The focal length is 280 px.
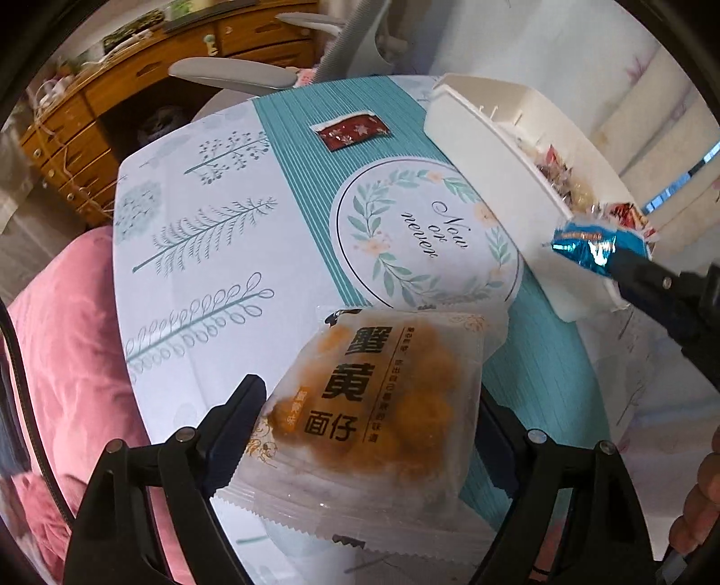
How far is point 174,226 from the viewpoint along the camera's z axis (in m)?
0.230

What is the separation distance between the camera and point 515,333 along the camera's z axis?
236 millimetres

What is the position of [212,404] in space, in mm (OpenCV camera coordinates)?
(-116, 79, 189)

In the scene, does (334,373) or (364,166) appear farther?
(364,166)

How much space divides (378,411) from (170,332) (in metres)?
0.205

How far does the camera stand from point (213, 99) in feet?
1.898

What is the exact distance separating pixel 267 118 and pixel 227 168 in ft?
0.335

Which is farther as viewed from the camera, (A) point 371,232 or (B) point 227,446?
(A) point 371,232

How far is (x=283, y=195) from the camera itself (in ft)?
0.829

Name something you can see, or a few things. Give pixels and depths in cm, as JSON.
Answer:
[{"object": "red packet", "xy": [350, 133], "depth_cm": 27.7}]

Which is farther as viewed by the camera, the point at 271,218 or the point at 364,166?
the point at 364,166

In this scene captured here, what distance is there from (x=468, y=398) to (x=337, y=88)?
17.35 inches

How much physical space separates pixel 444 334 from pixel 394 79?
18.65 inches

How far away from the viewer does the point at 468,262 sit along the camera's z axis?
253 millimetres

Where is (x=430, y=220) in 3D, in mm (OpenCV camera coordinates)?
(72, -85, 263)

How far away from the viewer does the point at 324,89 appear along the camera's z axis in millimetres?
324

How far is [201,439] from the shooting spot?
2.68 inches

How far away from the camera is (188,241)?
0.227 metres
